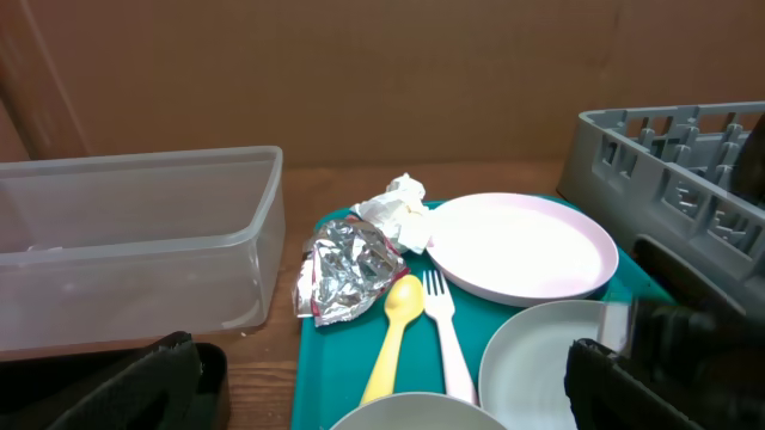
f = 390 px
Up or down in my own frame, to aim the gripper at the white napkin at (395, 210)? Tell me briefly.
Move the gripper down.

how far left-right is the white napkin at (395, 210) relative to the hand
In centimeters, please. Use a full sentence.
The left/right gap between the gripper fingers and the white napkin at (395, 210) measures 1.0 centimeters to the right.

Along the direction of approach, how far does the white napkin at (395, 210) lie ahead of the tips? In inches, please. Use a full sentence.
The gripper's remaining advance to be level with the white napkin at (395, 210) is 10.7 inches.

